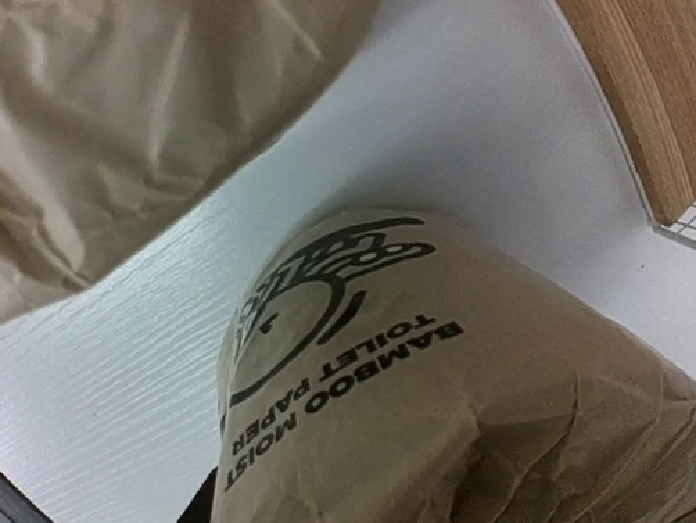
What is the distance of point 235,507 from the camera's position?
7.0cm

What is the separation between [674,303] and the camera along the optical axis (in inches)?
7.97

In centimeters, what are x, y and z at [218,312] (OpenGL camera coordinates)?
(-4.6, -1.8, -16.4)

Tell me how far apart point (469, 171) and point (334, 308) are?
0.087m

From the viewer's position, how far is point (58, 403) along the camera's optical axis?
0.545 feet

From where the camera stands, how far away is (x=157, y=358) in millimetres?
166

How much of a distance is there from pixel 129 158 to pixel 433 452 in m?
0.053

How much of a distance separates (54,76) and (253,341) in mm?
89

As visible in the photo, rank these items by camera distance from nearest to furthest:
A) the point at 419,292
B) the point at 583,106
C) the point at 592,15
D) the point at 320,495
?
the point at 320,495 → the point at 419,292 → the point at 592,15 → the point at 583,106

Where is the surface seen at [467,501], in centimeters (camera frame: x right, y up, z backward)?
(1.9, -3.7, -6.6)

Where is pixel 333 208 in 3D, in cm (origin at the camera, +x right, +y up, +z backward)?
(-0.5, 1.8, -15.9)

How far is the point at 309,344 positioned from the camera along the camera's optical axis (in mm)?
94

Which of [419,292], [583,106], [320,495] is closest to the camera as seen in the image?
[320,495]

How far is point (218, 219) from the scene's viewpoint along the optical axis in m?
0.153

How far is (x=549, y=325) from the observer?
7.7 cm

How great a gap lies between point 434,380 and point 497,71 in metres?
0.122

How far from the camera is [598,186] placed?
17.3 centimetres

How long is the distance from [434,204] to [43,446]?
0.639ft

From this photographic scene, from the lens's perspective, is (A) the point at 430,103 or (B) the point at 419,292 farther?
(A) the point at 430,103

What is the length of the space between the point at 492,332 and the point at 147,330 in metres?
0.129

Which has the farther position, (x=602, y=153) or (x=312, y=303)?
(x=602, y=153)

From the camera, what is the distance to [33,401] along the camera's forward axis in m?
0.164

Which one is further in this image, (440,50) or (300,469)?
(440,50)
